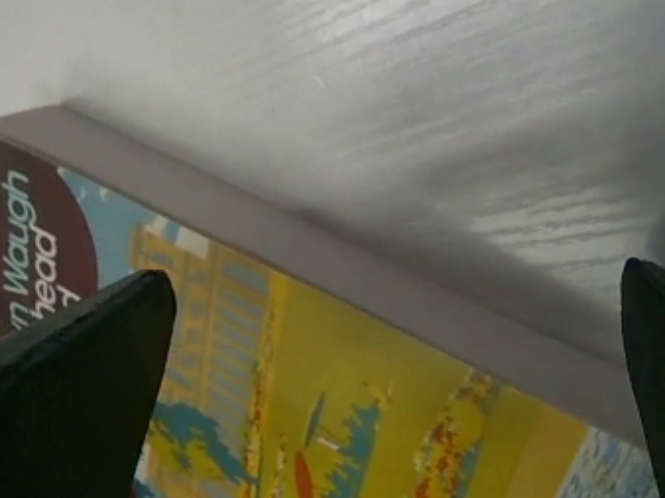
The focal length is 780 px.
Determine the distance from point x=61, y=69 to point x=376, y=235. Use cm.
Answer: ~10.6 cm
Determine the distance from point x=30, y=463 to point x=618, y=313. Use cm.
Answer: ~10.9 cm
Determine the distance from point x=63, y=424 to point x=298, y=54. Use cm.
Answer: ~9.6 cm
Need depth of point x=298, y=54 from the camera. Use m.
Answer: 0.173 m or so.
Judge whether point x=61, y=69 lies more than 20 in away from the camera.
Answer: No.
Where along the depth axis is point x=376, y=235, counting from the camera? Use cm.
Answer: Close to 18.2 cm.
